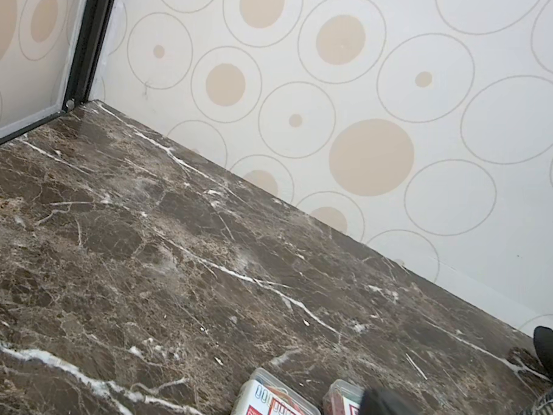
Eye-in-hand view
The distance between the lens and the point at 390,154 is 633 millimeters.
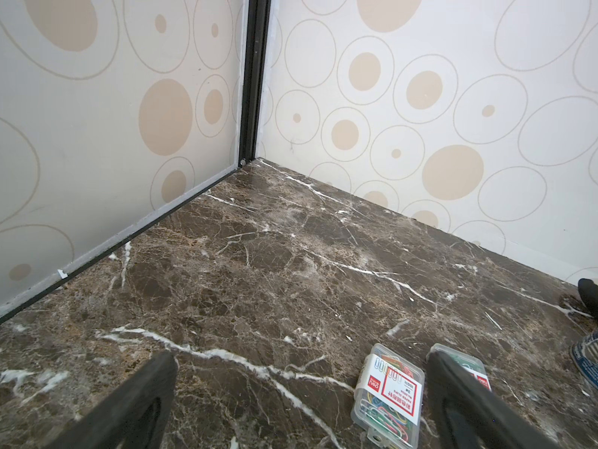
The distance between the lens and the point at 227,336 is 252 millimeters.
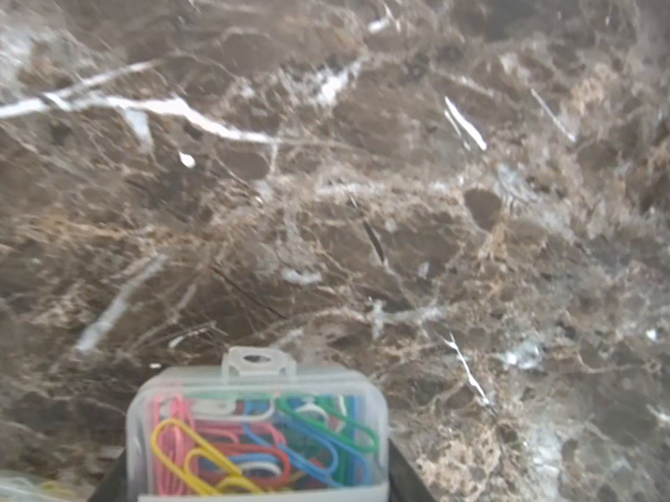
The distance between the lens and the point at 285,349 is 138 millimeters.
